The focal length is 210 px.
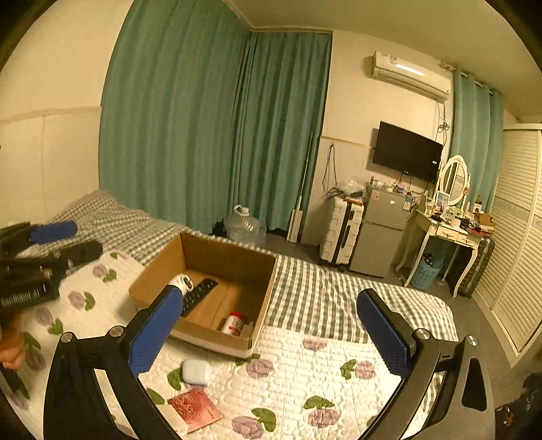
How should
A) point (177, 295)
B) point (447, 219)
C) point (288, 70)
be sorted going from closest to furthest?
1. point (177, 295)
2. point (447, 219)
3. point (288, 70)

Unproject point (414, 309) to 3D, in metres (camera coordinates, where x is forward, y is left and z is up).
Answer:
(0.409, -0.365, -0.208)

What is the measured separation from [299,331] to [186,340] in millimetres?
215

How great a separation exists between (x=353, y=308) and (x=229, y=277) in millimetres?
303

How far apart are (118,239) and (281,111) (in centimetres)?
202.3

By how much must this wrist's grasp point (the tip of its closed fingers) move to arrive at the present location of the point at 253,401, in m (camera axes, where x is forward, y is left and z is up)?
(0.115, 0.028, -0.239)

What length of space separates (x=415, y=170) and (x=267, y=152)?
156.8 centimetres

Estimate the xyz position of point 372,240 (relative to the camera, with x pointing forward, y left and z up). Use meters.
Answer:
(1.691, -0.900, -0.113)

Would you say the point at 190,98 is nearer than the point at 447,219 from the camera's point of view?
Yes

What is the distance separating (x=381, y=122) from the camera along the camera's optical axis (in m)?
1.612

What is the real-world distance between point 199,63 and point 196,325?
70.01 inches

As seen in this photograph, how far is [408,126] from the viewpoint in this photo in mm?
1584

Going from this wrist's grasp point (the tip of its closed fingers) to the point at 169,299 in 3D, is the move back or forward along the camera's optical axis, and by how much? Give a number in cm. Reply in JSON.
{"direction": "back", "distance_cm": 3.8}

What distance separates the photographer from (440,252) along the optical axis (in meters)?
1.706

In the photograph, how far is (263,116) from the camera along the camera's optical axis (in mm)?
2040

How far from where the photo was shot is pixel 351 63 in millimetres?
1546

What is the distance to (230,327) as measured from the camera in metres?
0.338

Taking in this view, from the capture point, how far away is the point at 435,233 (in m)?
1.411

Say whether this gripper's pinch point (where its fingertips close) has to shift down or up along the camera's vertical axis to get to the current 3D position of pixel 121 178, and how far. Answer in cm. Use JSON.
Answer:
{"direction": "up", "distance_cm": 32.6}

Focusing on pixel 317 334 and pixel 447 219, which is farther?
pixel 447 219

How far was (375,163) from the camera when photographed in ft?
5.996

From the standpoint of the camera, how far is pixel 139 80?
0.812 meters

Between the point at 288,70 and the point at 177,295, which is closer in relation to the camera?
the point at 177,295

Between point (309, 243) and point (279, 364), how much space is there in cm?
207.4

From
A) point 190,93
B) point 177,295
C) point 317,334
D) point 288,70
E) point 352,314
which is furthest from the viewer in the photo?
point 288,70

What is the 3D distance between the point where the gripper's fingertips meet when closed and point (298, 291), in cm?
36.3

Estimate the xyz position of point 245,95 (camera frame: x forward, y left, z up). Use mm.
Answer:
(1939, 276, 1438)
